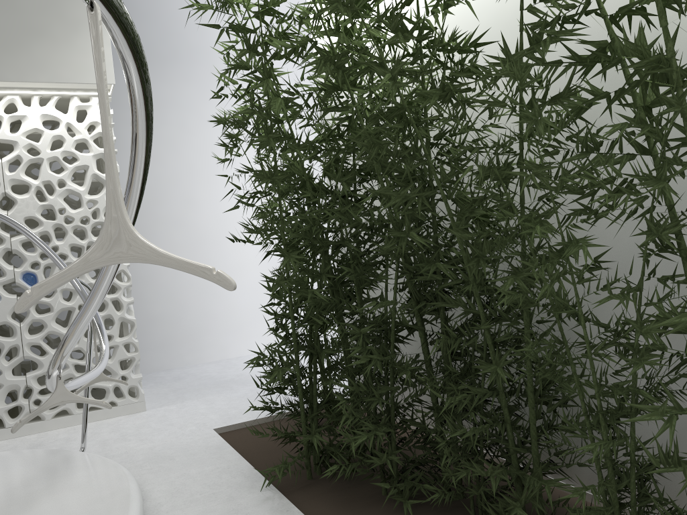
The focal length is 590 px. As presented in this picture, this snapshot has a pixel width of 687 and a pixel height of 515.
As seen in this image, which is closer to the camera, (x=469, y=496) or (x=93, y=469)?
(x=469, y=496)

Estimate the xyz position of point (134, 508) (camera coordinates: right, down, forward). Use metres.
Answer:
(-1.09, 1.31, 3.11)

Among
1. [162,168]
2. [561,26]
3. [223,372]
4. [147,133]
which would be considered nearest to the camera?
[147,133]

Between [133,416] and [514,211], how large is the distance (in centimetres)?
460

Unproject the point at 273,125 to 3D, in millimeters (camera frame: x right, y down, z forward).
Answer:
(-426, -805, 3616)

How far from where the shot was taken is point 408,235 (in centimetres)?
293

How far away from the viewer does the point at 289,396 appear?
5.83 metres

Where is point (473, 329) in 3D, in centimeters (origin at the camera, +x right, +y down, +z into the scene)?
(62, 34, 282)

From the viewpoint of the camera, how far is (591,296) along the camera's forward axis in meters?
2.91

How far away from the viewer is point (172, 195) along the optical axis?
8.27 m

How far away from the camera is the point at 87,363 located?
15.0 feet

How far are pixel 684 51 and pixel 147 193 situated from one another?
23.1 feet

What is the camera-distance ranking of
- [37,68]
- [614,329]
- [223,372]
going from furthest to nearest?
[223,372] → [37,68] → [614,329]

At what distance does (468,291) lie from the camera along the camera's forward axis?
3.06 m

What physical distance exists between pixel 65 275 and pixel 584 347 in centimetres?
184

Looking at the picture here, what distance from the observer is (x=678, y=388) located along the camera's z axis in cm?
255

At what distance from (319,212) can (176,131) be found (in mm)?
5579

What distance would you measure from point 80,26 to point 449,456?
4857mm

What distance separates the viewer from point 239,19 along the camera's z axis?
878cm

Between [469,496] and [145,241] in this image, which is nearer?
[145,241]

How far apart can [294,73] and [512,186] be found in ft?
21.4

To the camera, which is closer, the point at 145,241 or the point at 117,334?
the point at 145,241

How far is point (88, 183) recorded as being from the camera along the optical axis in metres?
5.71
